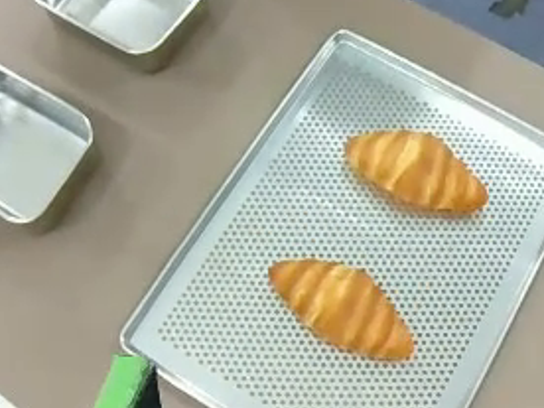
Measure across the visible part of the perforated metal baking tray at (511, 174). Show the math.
Physical size ≈ 30.9 cm
Edges: (223, 185), (501, 343)
Size in pixels = √((501 − 223)² + (343 − 185)²) = 320 px
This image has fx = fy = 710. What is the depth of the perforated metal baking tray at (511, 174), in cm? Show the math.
Depth = focal length × physical size ÷ size in pixels = 710 × 30.9 ÷ 320 = 68.6 cm
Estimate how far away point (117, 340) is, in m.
0.635
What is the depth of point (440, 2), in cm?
190.6
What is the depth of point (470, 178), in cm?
68.2
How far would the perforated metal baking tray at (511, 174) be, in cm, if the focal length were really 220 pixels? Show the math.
Depth = focal length × physical size ÷ size in pixels = 220 × 30.9 ÷ 320 = 21.2 cm
